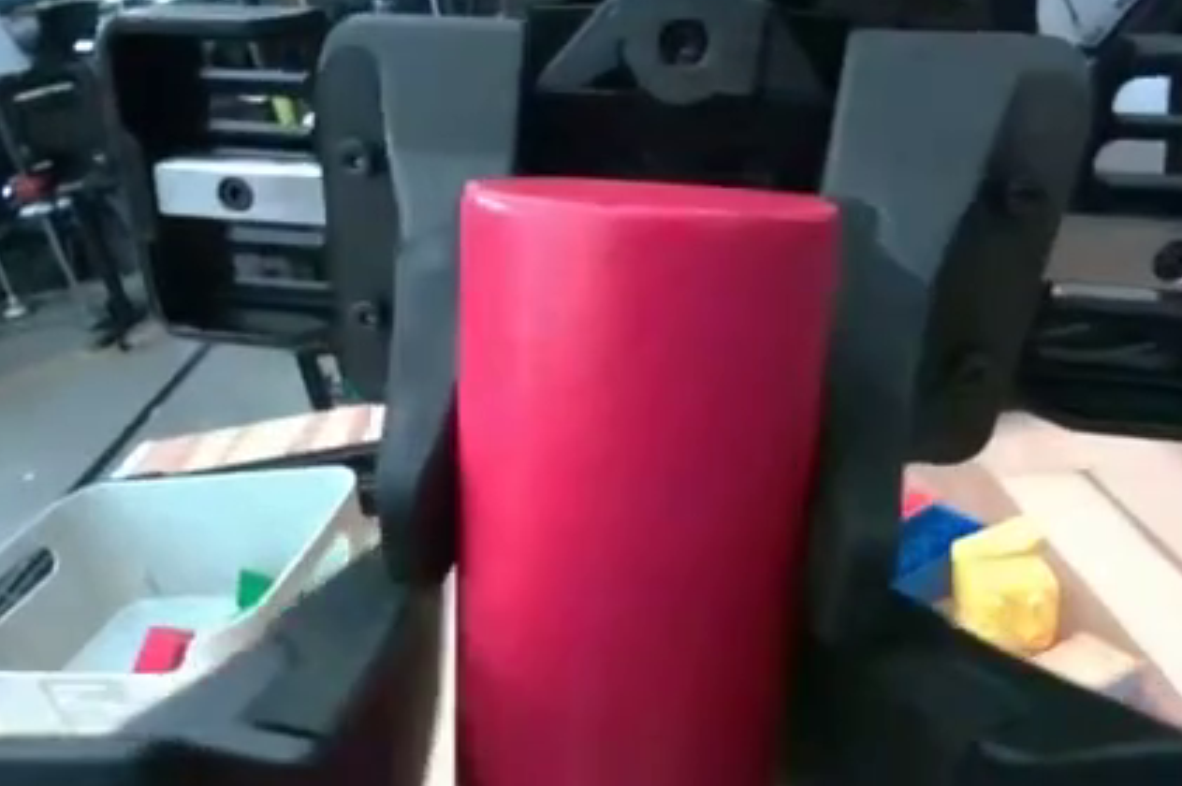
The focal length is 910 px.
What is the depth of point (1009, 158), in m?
0.11
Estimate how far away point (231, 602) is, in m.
0.54
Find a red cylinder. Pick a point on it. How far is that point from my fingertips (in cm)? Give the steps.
Where the fingertips would meet: pixel (576, 560), depth: about 11.0 cm
Red cylinder: pixel (647, 520), depth: about 7.0 cm
Ahead = object depth - fingertip depth = 7.0 - 11.0 = -4.0 cm
Right of the fingertips: about 0.2 cm
Down from the fingertips: about -1.0 cm
Distance = sqrt(ahead^2 + right^2 + down^2) = sqrt((-4.0)^2 + 0.2^2 + (-1.0)^2) = 4.1 cm
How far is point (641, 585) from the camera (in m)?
0.07
